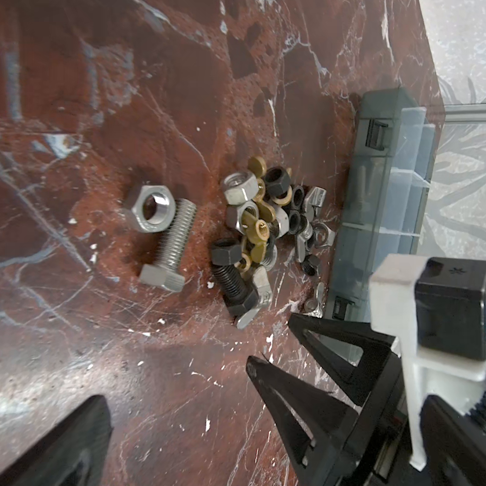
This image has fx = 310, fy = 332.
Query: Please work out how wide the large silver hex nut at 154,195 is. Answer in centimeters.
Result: 2.8cm
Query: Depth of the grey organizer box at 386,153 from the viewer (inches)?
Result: 13.3in
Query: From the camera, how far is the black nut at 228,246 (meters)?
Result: 0.209m
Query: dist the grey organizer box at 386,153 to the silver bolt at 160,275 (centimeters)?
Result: 27.6cm
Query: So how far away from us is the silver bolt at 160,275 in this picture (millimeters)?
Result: 166mm
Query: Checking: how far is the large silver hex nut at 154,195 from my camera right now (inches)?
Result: 6.7in
